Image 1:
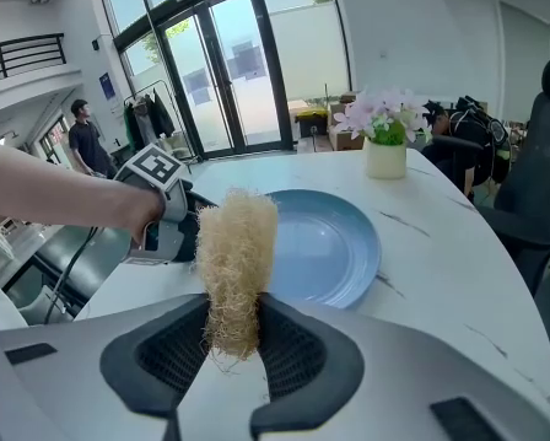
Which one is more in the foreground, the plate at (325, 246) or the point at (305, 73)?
the plate at (325, 246)
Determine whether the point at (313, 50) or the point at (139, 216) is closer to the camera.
the point at (139, 216)
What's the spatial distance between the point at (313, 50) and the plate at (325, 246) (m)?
2.7 m
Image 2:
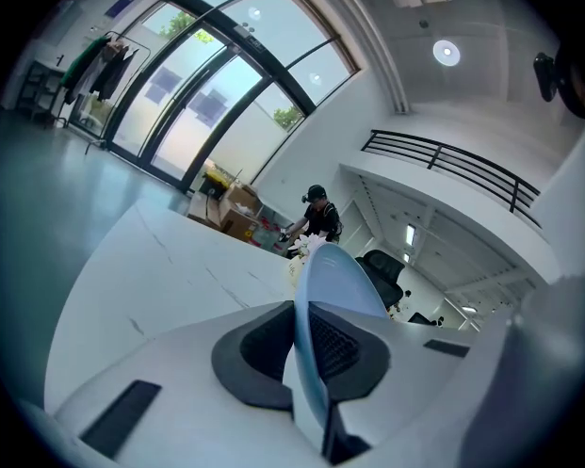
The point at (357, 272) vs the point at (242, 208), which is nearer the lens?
the point at (357, 272)
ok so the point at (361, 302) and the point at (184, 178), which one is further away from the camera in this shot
the point at (184, 178)
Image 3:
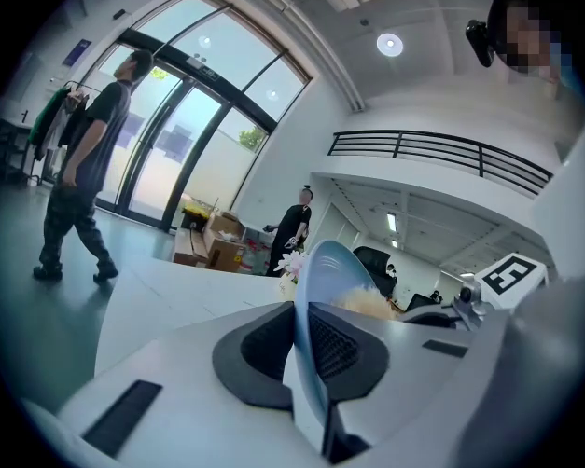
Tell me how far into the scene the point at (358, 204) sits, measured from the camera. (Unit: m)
4.2 m
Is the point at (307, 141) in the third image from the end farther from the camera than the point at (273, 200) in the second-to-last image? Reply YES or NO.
NO
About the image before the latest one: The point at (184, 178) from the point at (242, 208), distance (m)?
1.2 m
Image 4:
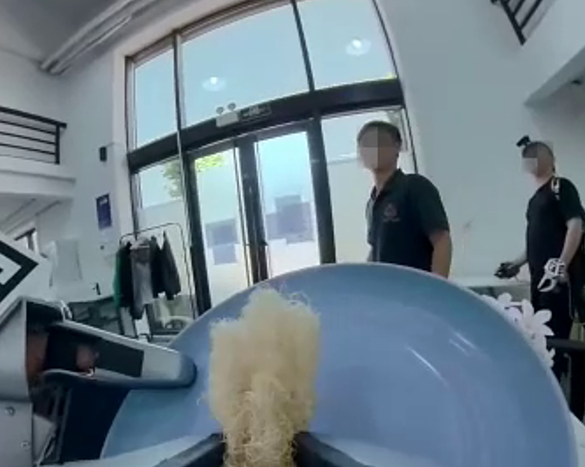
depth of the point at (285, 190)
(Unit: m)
3.0 m
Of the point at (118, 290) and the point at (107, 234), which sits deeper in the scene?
the point at (107, 234)
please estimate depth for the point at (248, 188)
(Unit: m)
3.0 m
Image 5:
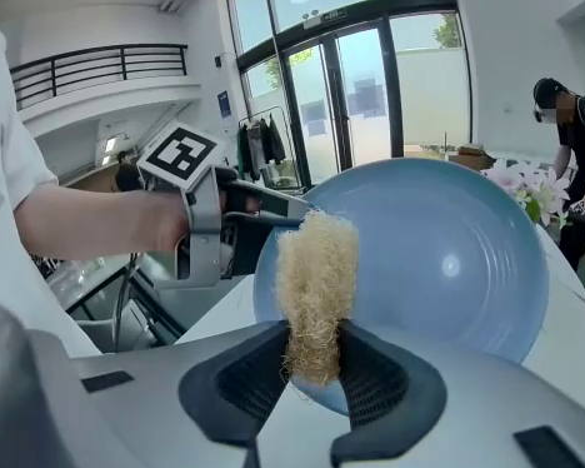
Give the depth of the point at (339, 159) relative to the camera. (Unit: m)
2.7 m
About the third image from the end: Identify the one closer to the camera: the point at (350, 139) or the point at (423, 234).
the point at (350, 139)
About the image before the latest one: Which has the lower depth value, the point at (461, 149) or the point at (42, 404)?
the point at (42, 404)
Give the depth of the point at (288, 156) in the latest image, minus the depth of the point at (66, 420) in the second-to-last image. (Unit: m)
3.1 m
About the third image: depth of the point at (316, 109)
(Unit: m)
2.6 m
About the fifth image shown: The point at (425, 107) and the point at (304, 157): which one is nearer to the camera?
the point at (425, 107)
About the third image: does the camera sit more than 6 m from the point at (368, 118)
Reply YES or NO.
NO
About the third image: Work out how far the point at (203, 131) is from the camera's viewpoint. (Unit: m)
1.8 m
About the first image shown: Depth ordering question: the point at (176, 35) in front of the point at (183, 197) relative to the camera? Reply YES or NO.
NO
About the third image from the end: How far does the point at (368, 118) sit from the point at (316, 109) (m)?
1.3 m
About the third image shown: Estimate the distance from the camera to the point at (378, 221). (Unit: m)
4.4 m
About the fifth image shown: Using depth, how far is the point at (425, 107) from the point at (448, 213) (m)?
2.7 m
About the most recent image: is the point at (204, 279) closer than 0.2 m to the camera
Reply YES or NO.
YES
